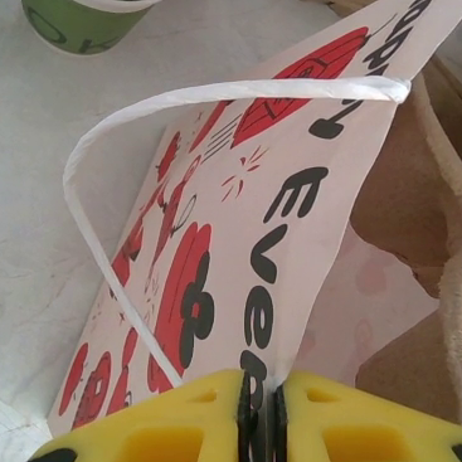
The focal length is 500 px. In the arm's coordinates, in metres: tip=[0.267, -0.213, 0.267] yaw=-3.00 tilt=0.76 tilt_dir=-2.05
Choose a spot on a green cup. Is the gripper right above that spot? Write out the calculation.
Green cup: pixel (71, 20)
Going straight down, the gripper lands at: (184, 364)
Gap right in the image ≈ -0.016 m
Gap up in the image ≈ 0.159 m
Image right, in the arm's axes = (cos(yaw), sin(yaw)) = (cos(-3.00), sin(-3.00)) = (-0.990, -0.141)
Image up, in the arm's axes = (-sin(yaw), cos(yaw)) = (0.141, -0.990)
Move = gap right × image right + gap up × image up = -0.016 × (-0.990, -0.141) + 0.159 × (0.141, -0.990) = (0.038, -0.155) m
Target = tip + move = (0.267, -0.213) + (0.038, -0.155) = (0.305, -0.368) m
Length of the move = √(0.038² + (-0.155)²) = 0.160 m
Lined up (within 0.02 m)? 0.160 ≥ 0.02, so no
